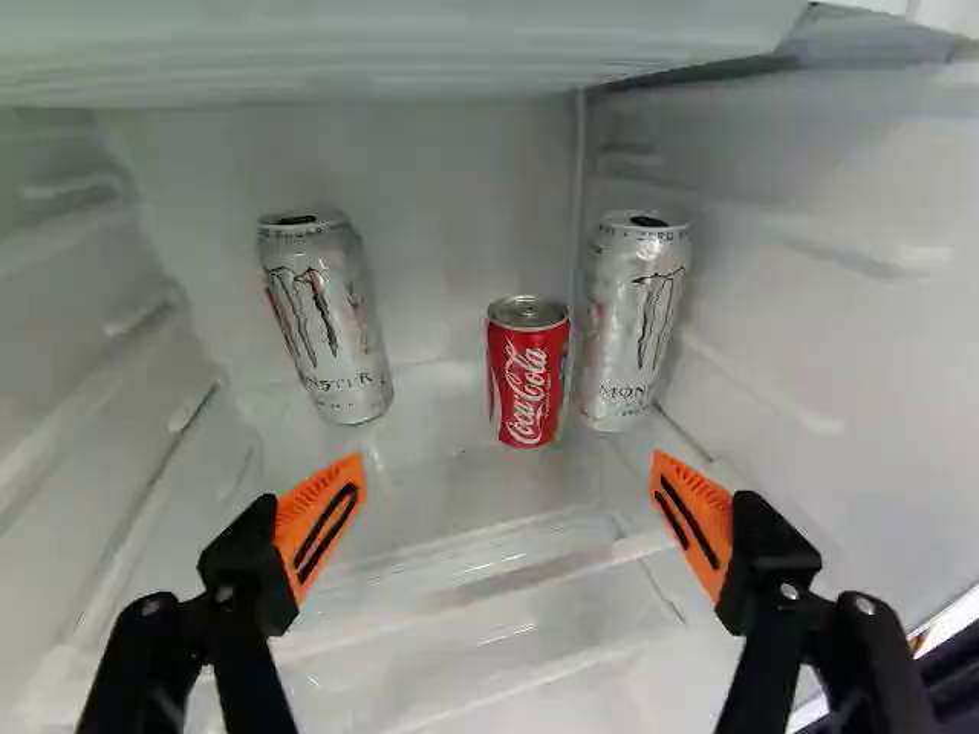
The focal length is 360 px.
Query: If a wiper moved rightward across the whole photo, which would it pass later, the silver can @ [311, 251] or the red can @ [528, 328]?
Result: the red can
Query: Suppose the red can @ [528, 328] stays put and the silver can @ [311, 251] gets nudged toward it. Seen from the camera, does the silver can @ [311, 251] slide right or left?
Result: right
